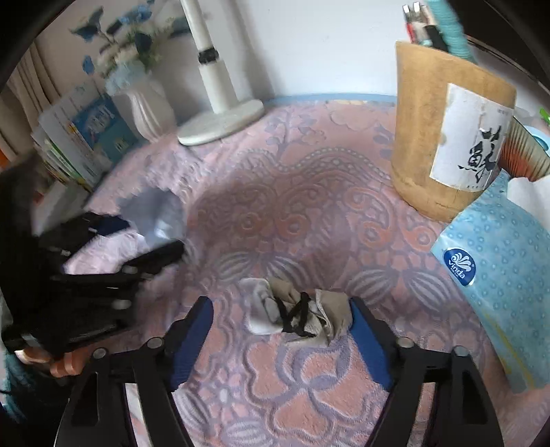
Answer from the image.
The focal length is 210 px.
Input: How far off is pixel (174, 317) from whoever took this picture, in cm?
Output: 14.8 cm
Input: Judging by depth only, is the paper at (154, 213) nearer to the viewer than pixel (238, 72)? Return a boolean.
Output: True
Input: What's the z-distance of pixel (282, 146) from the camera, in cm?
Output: 23.2 cm
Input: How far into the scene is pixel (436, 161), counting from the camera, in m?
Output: 0.102 m
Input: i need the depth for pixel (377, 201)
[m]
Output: 0.160 m
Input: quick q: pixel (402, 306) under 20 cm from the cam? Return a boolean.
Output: True
